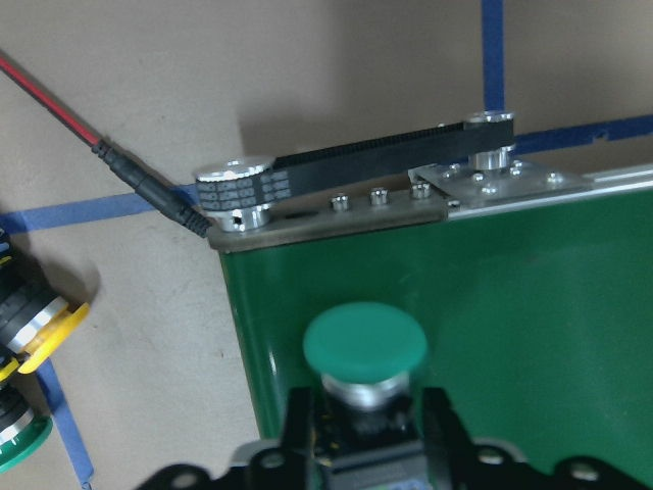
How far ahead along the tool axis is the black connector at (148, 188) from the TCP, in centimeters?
5.9

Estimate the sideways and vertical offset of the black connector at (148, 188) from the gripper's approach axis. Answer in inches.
3.7 left and 3.0 up

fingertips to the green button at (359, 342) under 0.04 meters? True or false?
True.

